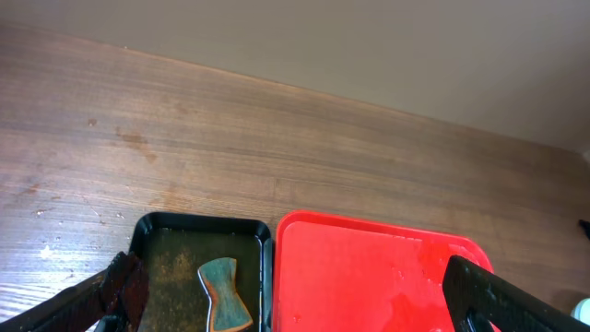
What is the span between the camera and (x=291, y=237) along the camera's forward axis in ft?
1.596

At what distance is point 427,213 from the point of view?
1.965 ft

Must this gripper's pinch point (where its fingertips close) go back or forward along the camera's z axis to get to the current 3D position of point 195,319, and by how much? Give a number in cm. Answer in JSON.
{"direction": "forward", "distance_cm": 28.8}

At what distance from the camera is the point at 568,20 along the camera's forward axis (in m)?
0.593

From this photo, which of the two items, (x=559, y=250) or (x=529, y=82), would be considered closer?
(x=559, y=250)

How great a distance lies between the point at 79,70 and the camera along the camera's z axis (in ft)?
1.889

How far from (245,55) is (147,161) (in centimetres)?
31.8

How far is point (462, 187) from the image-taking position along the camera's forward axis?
2.209ft

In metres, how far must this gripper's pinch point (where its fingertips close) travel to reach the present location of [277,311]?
0.361

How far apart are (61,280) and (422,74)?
0.763 m

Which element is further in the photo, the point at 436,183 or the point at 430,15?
the point at 436,183

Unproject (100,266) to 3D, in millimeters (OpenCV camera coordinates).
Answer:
(-258, 131, 391)

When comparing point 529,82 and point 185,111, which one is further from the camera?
point 529,82

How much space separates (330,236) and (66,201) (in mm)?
403

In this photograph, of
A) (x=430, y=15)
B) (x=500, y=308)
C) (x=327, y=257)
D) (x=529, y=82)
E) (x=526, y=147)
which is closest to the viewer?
(x=500, y=308)

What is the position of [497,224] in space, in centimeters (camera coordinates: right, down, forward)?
(43.3, 12.4, 63.5)

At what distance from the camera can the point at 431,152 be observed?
71.7 cm

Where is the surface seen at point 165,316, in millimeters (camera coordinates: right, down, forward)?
(-165, 191, 377)

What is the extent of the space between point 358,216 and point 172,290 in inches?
12.87

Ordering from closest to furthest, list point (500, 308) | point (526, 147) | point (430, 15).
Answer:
point (500, 308) → point (430, 15) → point (526, 147)

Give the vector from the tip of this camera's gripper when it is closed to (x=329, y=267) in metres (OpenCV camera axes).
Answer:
(0.055, 0.127, 0.379)

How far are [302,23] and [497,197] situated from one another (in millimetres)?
585

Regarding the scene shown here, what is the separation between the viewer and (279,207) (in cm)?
51.8

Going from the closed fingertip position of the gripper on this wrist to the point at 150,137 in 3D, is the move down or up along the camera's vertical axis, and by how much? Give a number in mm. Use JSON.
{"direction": "up", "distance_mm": 85}

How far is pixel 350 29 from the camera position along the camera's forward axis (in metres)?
0.611

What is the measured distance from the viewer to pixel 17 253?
0.376 m

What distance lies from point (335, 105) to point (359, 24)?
0.188 m
